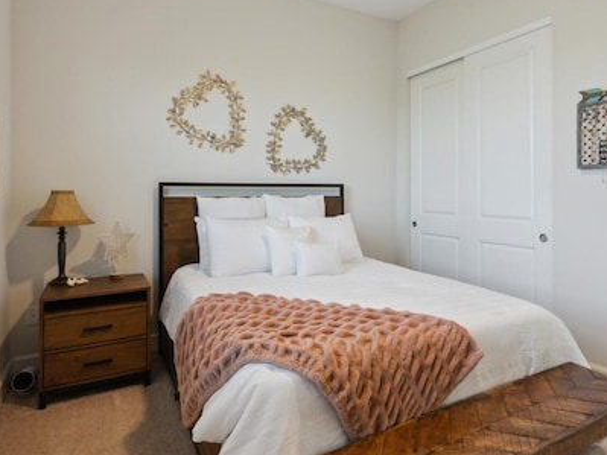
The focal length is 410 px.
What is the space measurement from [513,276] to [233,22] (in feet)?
9.30

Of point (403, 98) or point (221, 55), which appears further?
point (403, 98)

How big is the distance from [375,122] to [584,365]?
104 inches

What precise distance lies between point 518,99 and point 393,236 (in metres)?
1.64

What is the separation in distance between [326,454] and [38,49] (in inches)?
111

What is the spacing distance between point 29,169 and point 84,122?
444 millimetres

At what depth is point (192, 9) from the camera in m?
3.02

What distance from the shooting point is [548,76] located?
8.69 ft

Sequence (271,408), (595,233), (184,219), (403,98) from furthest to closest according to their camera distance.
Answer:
(403,98) → (184,219) → (595,233) → (271,408)

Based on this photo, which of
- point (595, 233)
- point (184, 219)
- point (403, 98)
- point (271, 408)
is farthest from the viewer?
point (403, 98)

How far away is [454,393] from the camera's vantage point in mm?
1548

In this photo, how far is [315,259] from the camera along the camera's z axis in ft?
8.62

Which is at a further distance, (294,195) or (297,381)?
(294,195)

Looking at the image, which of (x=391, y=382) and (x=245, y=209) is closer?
(x=391, y=382)

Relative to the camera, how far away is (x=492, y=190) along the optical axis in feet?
10.1

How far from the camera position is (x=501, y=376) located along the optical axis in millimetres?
1672

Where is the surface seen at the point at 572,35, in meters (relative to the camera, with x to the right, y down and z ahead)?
(1.68, -1.20, 2.50)

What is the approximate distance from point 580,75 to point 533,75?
12.4 inches

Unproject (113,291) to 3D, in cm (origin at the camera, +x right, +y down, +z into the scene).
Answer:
(-108, 36, 242)

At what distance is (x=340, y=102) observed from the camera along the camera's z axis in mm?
3660

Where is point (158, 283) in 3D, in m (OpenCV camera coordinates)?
(-1.01, 0.39, 2.97)

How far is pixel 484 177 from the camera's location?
3129 millimetres

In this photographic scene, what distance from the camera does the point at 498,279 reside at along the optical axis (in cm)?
307
